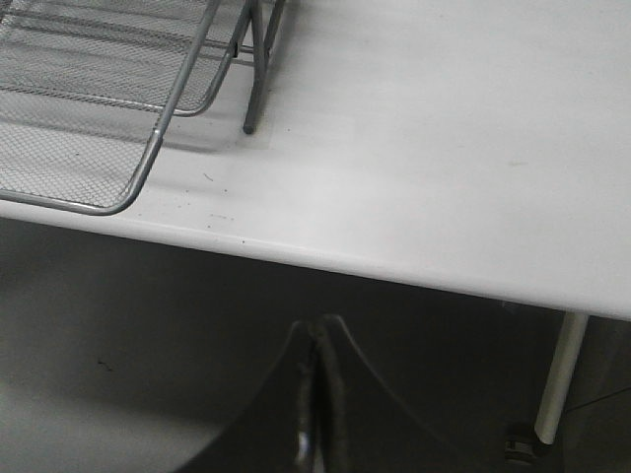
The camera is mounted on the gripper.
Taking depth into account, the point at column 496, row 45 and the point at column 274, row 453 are 21.2 inches apart.
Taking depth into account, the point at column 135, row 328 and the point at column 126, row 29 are 31.7 inches apart.
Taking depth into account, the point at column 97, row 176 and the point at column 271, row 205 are 6.0 inches apart.
